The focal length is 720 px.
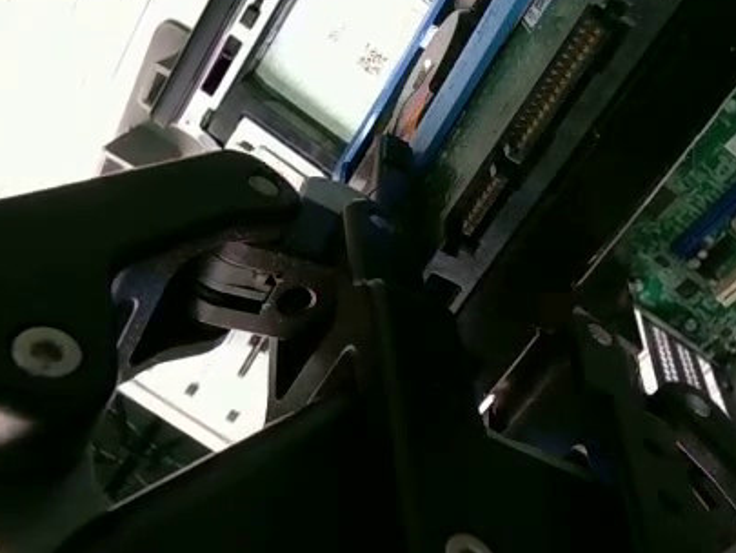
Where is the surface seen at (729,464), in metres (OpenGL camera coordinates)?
(0.056, -0.029, -0.110)

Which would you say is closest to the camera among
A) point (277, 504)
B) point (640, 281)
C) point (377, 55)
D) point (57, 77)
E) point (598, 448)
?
point (277, 504)

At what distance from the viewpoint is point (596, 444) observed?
99mm

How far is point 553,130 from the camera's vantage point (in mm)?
112

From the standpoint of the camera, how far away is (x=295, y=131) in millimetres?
289

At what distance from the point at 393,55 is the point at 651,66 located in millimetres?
182

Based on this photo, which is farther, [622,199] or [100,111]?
[100,111]

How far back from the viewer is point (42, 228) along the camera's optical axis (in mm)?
84

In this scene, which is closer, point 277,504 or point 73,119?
point 277,504

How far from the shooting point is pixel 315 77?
0.285 m

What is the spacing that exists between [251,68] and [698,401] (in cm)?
22.0

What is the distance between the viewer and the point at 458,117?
147 mm

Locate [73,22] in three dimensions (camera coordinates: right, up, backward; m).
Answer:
(-0.190, 0.164, -0.465)

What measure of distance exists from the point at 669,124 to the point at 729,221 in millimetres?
353

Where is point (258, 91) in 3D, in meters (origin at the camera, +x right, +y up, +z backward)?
(-0.043, 0.074, -0.288)

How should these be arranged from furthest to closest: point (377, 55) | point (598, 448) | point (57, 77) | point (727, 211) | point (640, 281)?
1. point (57, 77)
2. point (640, 281)
3. point (727, 211)
4. point (377, 55)
5. point (598, 448)

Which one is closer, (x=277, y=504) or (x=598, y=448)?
(x=277, y=504)

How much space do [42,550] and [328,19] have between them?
0.790ft

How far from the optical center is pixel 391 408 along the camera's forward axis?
3.17 inches

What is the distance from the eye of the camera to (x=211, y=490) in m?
0.070

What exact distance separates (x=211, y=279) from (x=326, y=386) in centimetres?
2.5

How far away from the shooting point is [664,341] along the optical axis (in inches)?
17.30

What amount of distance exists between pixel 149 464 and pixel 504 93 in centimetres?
142.5
